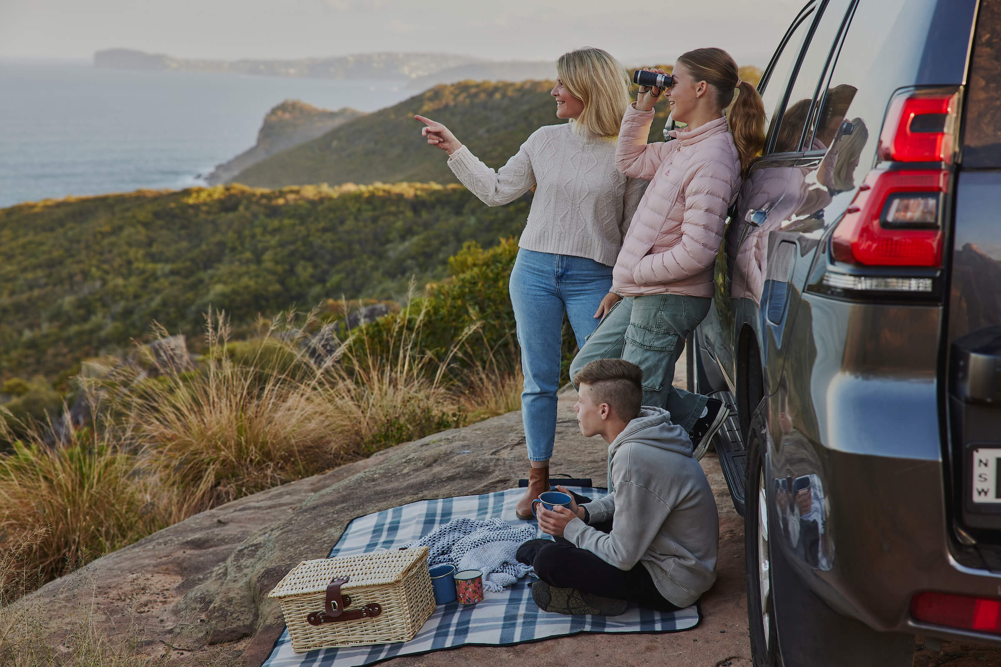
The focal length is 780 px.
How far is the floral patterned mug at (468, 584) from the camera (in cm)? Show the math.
Edge pixels: (468, 569), (468, 604)
Physical size ~ 12.9 cm
Size in the image = 604 - 569 = 35 px
Depth = focal length * physical size / size in the image = 780 * 12.9 / 35 = 287.5 cm
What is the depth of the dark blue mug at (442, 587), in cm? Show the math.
Edge pixels: (441, 564), (441, 604)
Physical size ~ 15.0 cm
Size in the image = 604 - 564 = 40 px
Depth = focal length * physical size / size in the image = 780 * 15.0 / 40 = 292.5 cm
